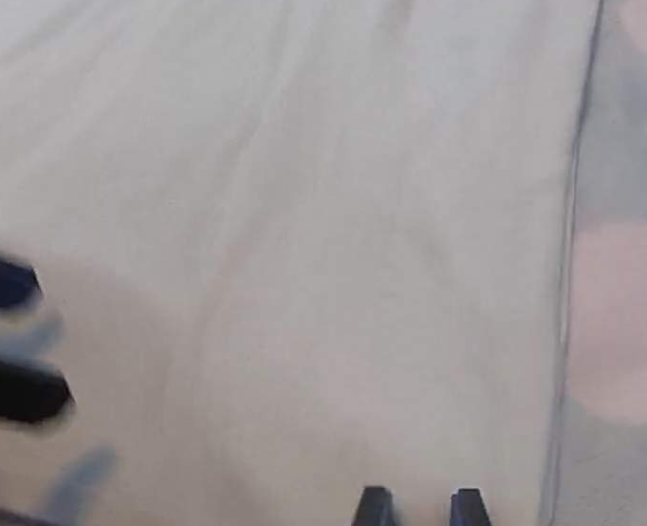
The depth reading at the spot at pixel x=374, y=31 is 27.9cm.
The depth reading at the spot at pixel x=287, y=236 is 22.7cm.
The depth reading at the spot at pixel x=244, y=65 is 28.1cm.
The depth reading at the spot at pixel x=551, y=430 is 17.7cm.
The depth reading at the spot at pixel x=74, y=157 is 26.8cm.
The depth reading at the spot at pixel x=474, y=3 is 28.2cm.
